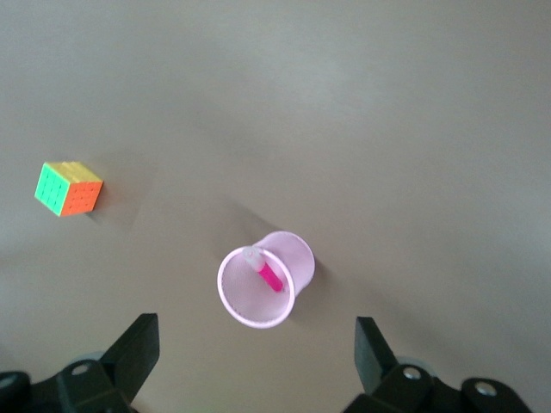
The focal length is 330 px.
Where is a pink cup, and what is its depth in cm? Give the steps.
Pixel: (253, 303)
Endpoints: (235, 319), (290, 233)
Apparent span = √((290 - 235)² + (319 - 233)²) = 102 px
Physical span ≈ 12.2 cm
Depth = focal length × physical span / apparent span = 330 × 12.2 / 102 = 39.5 cm
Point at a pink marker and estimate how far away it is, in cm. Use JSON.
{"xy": [253, 255], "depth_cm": 34.6}
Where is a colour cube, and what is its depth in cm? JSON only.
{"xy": [67, 188], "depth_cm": 48.2}
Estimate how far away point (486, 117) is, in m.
0.335
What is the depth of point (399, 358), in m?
0.408
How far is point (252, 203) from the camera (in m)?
0.444
